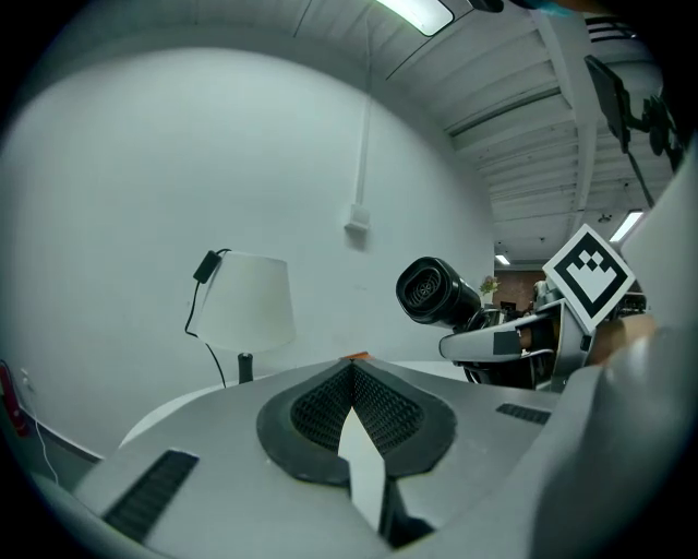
deeper object, the spot at (436, 347) vs the spot at (341, 128):
the spot at (436, 347)
camera range to the dryer seen at (433, 292):
0.16 m
measured depth of the spot at (273, 203):
0.47 m
depth to the lamp seen at (250, 301):
0.25 m
the spot at (338, 138) vs the spot at (421, 226) farther:
the spot at (421, 226)
viewer distance to the spot at (319, 301):
0.55 m
3D distance between the lamp seen at (250, 301) and the dryer seen at (433, 292):
0.27 m
range to the spot at (404, 332):
0.78 m
